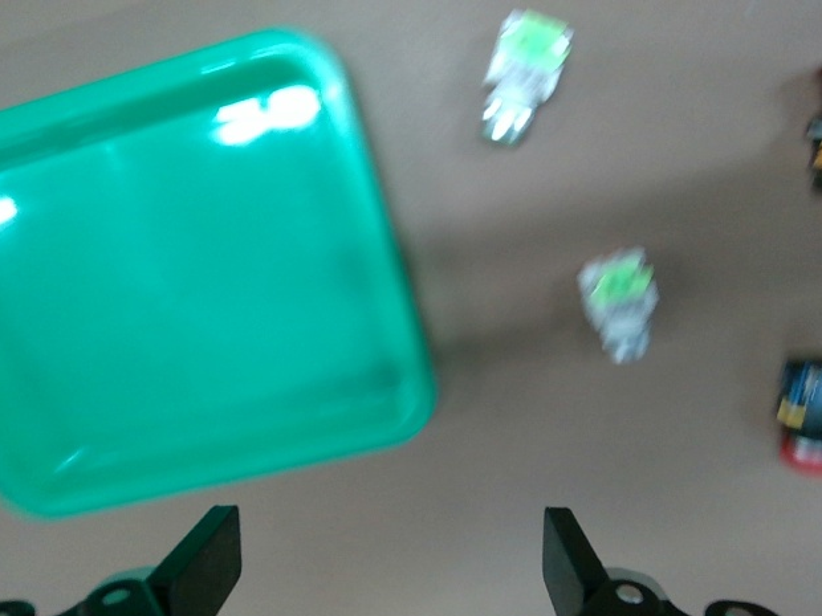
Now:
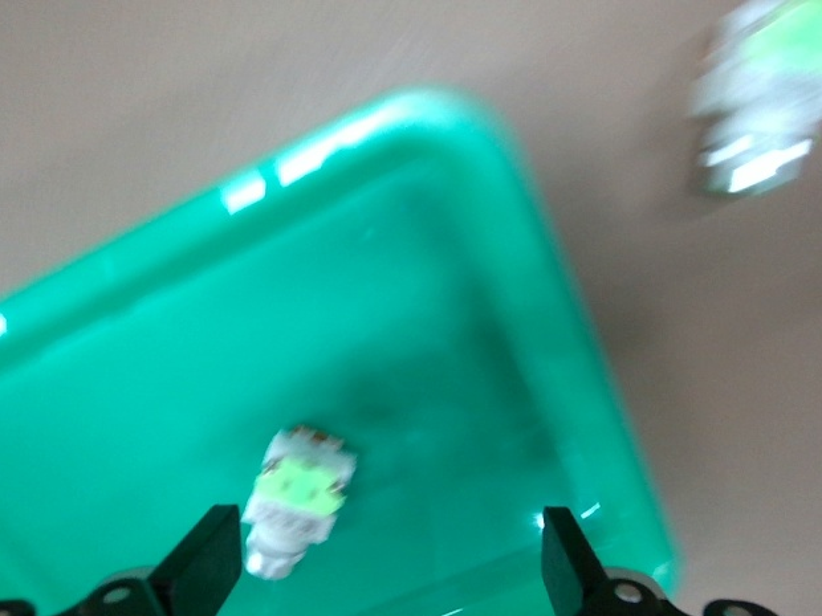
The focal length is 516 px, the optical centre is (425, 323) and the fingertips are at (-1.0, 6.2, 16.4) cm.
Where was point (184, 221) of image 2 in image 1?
[134, 81]
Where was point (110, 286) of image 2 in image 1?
[67, 124]
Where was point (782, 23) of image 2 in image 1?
[517, 31]
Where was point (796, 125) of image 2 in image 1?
[523, 97]
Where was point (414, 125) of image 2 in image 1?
[292, 53]
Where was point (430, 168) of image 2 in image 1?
[300, 88]
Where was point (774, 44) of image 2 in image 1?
[516, 44]
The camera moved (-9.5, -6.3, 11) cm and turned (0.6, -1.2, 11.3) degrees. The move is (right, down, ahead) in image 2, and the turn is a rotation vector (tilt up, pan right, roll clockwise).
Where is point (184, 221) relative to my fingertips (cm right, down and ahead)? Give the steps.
Match in image 1: (134, 81)
Lens distortion: small
Without the rotation = (134, 81) rotated by (-0.6, 1.2, -11.3) degrees = (109, 150)
Disparity in x = 109 - 184 = -75 px
Pixels from centre = 109 - 425 = -316 px
Depth = (focal length * move right - pixels from centre * move ahead) / disparity = (516 * (-9.5) - (-316) * 11) / (-75) = (-4902 - (-3476)) / (-75) = -1426 / (-75) = 19.0 cm
Right of the camera = (x - centre x) * depth / focal length = (184 - 425) * 19.0 / 516 = -8.9 cm
Down from the camera = (y - centre y) * depth / focal length = (221 - 323) * 19.0 / 516 = -3.8 cm
From the fingertips = (right, down, depth) - fingertips = (-8.9, -3.8, 19.0) - (-1.0, 6.2, 16.4) = (-7.9, -10.0, 2.6) cm
Between the fingers? no
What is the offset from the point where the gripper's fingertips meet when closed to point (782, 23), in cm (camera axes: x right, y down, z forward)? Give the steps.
Match in image 1: (517, 31)
Lens distortion: small
Without the rotation = (517, 31) rotated by (-0.6, 1.2, -11.3) degrees = (469, 24)
Disparity in x = 469 - 782 = -313 px
Pixels from centre = 469 - 425 = 44 px
Depth = (focal length * move right - pixels from centre * move ahead) / disparity = (516 * (-9.5) - 44 * 11) / (-313) = (-4902 - 484) / (-313) = -5386 / (-313) = 17.2 cm
Right of the camera = (x - centre x) * depth / focal length = (782 - 425) * 17.2 / 516 = 11.9 cm
Down from the camera = (y - centre y) * depth / focal length = (23 - 323) * 17.2 / 516 = -10.0 cm
From the fingertips = (right, down, depth) - fingertips = (11.9, -10.0, 17.2) - (-1.0, 6.2, 16.4) = (12.9, -16.2, 0.8) cm
Between the fingers? no
